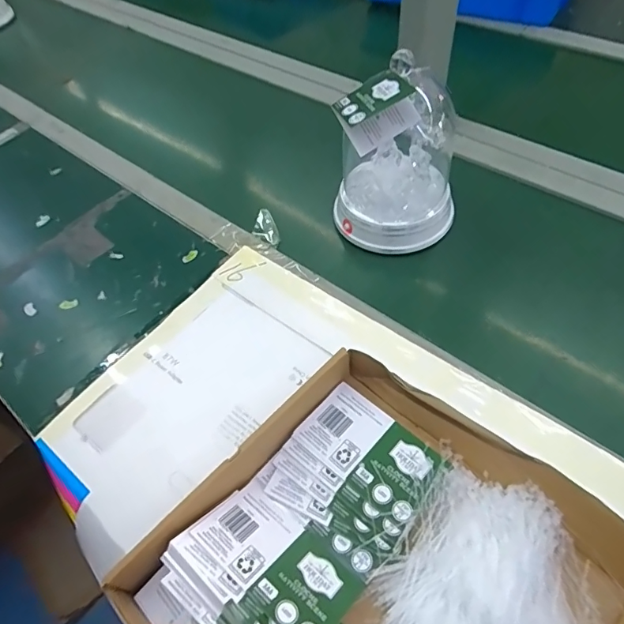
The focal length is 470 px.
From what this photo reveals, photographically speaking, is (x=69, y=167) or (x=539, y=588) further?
(x=69, y=167)

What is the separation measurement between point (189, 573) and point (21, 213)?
59.0 cm

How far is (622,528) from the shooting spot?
34.1 cm

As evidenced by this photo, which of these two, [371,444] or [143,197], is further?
[143,197]

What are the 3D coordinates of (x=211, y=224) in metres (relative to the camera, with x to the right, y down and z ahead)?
(-0.138, -0.119, 0.635)

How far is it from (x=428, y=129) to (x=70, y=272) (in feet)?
1.56

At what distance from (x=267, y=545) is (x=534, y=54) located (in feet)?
3.27

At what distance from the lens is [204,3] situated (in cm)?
126.5

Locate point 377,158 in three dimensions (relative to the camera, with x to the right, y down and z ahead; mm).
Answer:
(85, -200, 607)

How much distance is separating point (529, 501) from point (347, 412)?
0.541ft

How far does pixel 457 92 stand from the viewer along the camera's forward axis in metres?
1.01

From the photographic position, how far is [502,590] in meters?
0.33

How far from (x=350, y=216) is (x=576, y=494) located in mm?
380

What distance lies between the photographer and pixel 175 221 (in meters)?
0.64

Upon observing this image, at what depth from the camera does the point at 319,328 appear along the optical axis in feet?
1.66

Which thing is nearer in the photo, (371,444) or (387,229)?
(371,444)

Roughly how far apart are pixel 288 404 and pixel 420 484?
0.425 ft

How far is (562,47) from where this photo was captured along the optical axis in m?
0.86

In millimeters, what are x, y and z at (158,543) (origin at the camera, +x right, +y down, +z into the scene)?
(-118, 178, 359)

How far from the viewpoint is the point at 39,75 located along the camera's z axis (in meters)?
1.03

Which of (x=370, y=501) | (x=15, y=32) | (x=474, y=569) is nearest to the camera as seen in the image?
(x=474, y=569)

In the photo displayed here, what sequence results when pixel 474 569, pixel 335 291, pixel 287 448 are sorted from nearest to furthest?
pixel 474 569, pixel 287 448, pixel 335 291

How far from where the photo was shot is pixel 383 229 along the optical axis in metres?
0.56
